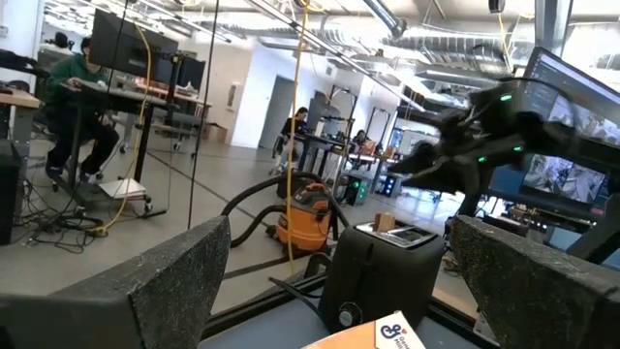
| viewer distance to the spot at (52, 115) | 245 cm |
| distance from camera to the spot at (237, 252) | 246 cm |
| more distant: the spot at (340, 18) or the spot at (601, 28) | The spot at (340, 18) |
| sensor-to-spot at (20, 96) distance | 192 cm |
